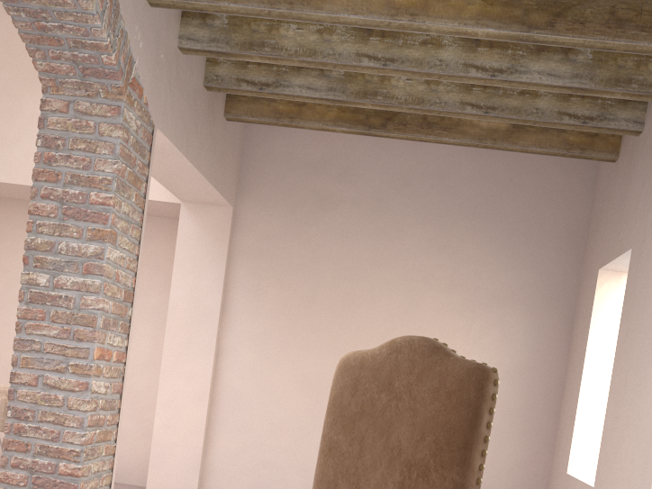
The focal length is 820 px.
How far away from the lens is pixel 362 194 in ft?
20.1

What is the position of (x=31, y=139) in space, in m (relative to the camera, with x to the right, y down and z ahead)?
(-2.21, -0.76, 6.45)

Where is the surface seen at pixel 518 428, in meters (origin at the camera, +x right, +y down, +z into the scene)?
(1.38, 1.29, 5.72)

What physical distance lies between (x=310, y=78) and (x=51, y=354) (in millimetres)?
2258

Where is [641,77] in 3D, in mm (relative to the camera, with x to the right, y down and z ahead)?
(1554, -792, 4317)

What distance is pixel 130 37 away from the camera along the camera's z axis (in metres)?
3.92

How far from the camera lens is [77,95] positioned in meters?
3.94

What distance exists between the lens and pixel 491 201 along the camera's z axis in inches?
237

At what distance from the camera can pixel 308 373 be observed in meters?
5.93

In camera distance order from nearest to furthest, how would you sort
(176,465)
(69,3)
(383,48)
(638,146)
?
(69,3) → (383,48) → (638,146) → (176,465)

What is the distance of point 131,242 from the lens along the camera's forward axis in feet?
13.5

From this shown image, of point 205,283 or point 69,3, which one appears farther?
point 205,283

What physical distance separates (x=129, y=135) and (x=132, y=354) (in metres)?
3.20

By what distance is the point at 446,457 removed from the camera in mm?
1802

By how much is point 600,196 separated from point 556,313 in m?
0.83

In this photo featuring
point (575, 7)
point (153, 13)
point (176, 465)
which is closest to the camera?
point (575, 7)

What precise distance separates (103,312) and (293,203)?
100 inches

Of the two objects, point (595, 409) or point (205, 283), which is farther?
point (205, 283)

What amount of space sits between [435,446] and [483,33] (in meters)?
2.54

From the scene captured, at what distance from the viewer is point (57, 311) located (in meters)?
3.78

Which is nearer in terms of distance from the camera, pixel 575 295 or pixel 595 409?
pixel 595 409

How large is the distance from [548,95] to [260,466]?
313 cm

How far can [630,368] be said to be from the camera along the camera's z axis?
407 cm
